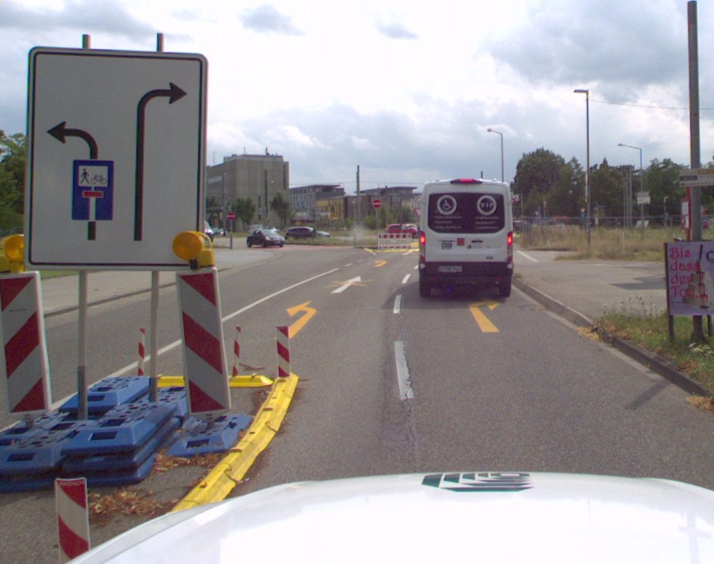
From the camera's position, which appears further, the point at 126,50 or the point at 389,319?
the point at 389,319

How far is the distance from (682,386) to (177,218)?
15.4 ft

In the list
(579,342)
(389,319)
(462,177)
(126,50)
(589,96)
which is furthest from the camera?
(589,96)

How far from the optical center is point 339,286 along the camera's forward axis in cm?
1729

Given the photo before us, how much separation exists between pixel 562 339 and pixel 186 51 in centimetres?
583

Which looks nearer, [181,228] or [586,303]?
[181,228]

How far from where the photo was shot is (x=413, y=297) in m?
14.1

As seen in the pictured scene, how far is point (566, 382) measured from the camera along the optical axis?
639cm

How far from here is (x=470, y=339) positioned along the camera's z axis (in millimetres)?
8971

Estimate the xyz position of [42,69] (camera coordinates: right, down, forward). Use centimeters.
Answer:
(-223, -156, 518)

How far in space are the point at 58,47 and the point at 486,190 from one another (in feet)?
29.1

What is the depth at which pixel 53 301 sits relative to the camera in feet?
53.3

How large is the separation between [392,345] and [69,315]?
812cm

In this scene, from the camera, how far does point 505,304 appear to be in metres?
12.7

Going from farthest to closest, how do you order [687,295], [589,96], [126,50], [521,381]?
[589,96] > [687,295] > [521,381] > [126,50]

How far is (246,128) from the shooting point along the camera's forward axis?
207 inches

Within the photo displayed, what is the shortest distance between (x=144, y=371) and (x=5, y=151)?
67785mm

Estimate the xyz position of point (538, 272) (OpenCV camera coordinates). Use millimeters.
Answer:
(5178, -264, 17861)

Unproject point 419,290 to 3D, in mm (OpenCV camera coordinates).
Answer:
(1605, 188, 15513)

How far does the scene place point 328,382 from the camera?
6.97 m

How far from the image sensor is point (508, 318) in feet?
35.6

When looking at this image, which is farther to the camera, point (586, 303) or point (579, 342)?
point (586, 303)

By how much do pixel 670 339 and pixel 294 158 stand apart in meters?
4.79
